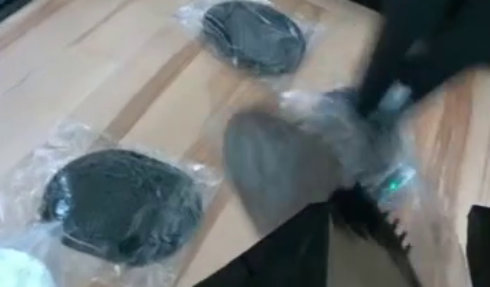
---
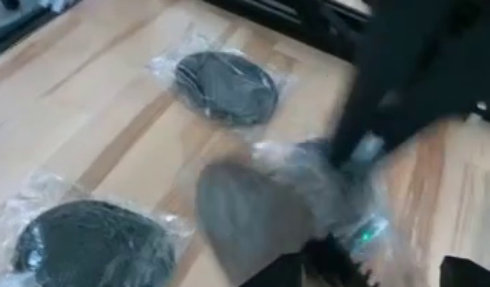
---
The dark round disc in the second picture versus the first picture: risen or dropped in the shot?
dropped
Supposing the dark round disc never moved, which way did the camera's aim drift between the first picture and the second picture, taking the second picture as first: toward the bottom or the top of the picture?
the bottom
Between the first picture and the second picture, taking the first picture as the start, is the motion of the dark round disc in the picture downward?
yes
